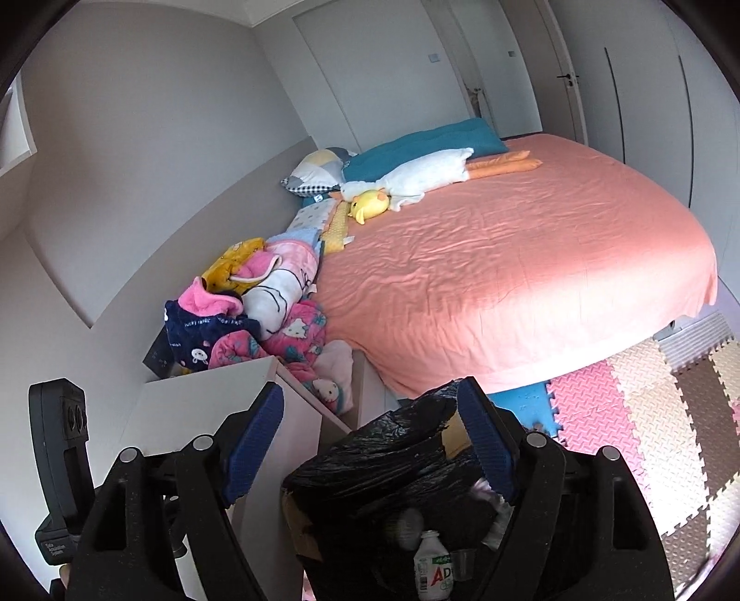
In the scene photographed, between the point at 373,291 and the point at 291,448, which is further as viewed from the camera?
the point at 373,291

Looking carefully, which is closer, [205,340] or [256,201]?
[205,340]

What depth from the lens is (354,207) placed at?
1357mm

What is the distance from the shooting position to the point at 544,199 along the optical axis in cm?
91.0

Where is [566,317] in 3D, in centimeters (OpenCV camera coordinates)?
(56.0, 1.8, 67.2)

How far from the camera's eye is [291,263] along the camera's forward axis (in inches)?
36.84

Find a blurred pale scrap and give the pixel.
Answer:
(484,489)

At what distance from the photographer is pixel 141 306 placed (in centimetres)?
61.4

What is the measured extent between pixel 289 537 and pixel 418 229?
1087 millimetres

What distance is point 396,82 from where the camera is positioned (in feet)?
6.52

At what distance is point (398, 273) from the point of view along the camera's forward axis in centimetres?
94.5

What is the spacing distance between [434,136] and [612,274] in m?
1.39

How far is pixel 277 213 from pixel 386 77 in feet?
5.88

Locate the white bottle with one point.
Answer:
(430,571)

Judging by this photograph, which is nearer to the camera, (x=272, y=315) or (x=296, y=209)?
(x=272, y=315)

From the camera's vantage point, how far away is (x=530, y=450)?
6.8 centimetres

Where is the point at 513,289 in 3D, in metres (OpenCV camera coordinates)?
(0.389, -0.060, 0.707)

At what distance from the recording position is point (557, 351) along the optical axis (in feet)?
2.44
